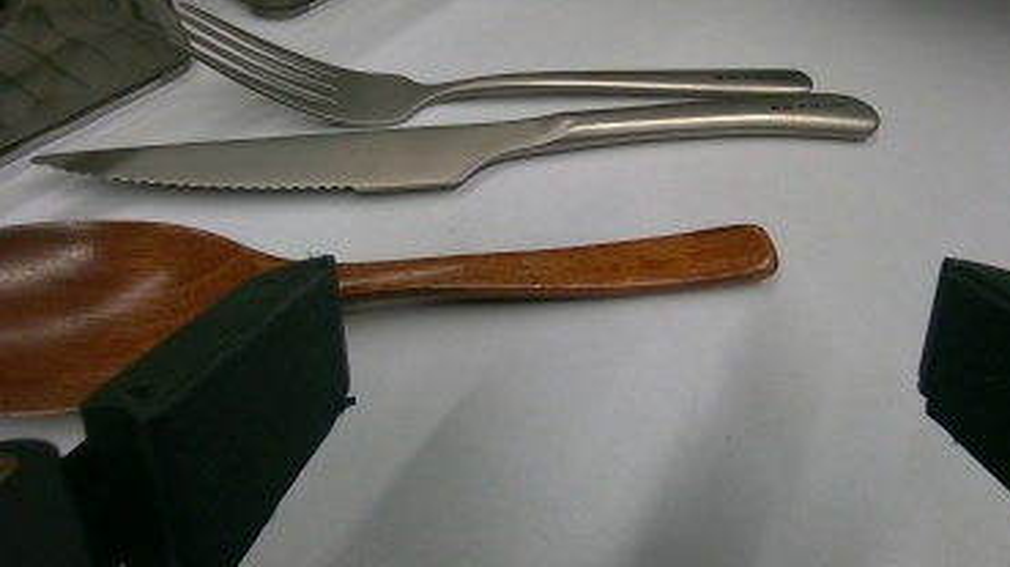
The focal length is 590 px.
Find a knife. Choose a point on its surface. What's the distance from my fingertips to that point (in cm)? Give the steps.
Where the fingertips would meet: at (634, 272), depth ≈ 11.2 cm
Knife: at (425, 157), depth ≈ 15.7 cm
Ahead = object depth - fingertip depth = 15.7 - 11.2 = 4.5 cm
Right of the fingertips ≈ -5.1 cm
Down from the fingertips ≈ -2.8 cm
Straight-line distance = √(ahead² + right² + down²) = √(4.5² + (-5.1)² + (-2.8)²) = 7.4 cm
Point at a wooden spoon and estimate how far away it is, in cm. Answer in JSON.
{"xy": [108, 283], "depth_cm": 11.3}
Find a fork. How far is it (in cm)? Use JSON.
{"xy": [351, 97], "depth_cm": 17.0}
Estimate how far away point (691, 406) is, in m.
0.126
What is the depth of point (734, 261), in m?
0.144
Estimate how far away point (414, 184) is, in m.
0.151
